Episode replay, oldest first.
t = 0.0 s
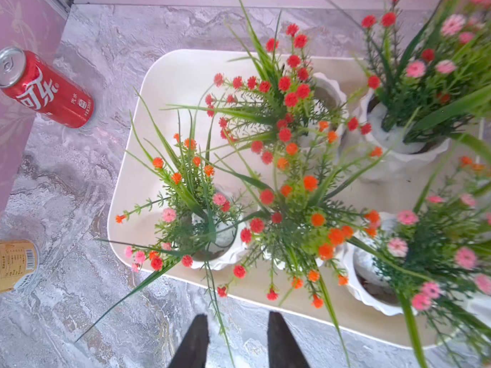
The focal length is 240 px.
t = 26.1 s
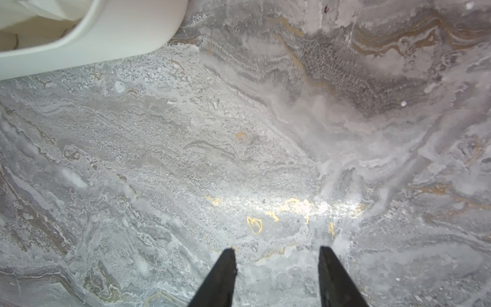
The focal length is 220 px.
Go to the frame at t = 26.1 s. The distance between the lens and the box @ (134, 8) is 12.3 cm.
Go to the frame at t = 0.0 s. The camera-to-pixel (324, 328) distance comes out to 28.9 cm.
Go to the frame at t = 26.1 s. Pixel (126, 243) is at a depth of 26.0 cm.
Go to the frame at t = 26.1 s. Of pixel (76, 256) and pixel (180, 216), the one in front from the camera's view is pixel (180, 216).
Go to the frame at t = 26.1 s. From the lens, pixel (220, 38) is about 16.9 cm away.
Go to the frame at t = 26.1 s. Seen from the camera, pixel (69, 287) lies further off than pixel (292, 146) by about 14.1 cm.
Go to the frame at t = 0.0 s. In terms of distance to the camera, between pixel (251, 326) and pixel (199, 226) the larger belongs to pixel (251, 326).
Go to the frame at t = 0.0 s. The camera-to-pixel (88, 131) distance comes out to 39.8 cm.
